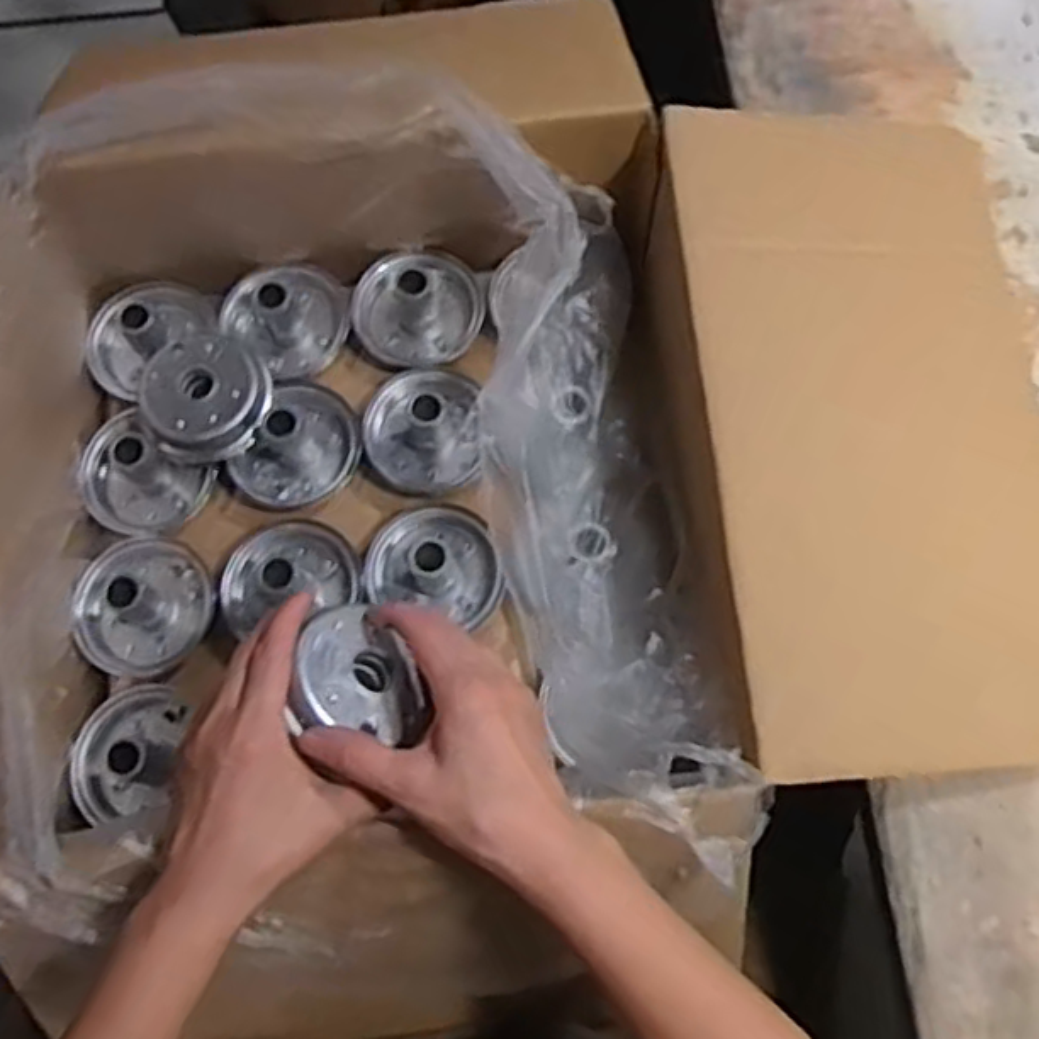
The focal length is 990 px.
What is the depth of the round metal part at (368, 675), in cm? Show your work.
Edges: (360, 603), (360, 731)
Actual size ≈ 6.6 cm
Size in pixels = 731 - 603 = 128 px
Depth = focal length · actual size / size in pixels = 990 · 6.6 / 128 = 51.0 cm
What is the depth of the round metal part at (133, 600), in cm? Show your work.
Edges: (70, 607), (214, 607)
Actual size ≈ 9.3 cm
Size in pixels = 214 - 70 = 144 px
Depth = focal length · actual size / size in pixels = 990 · 9.3 / 144 = 63.9 cm
